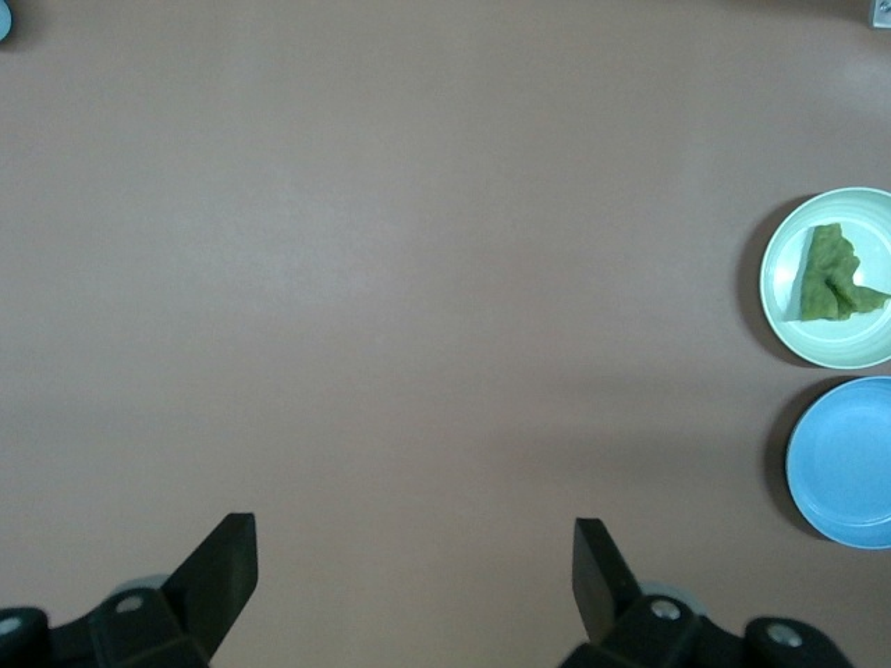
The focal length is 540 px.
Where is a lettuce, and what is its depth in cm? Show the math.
Location: (834, 276)
Endpoints: (844, 235), (844, 319)
Apparent span = 319 - 235 = 84 px
True span ≈ 9.4 cm
Depth = focal length · true span / apparent span = 540 · 9.4 / 84 = 60.4 cm
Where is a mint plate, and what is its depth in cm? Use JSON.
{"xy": [836, 347], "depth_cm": 61.1}
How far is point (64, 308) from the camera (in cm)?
61.8
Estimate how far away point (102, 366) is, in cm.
62.2
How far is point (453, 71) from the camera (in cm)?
59.9
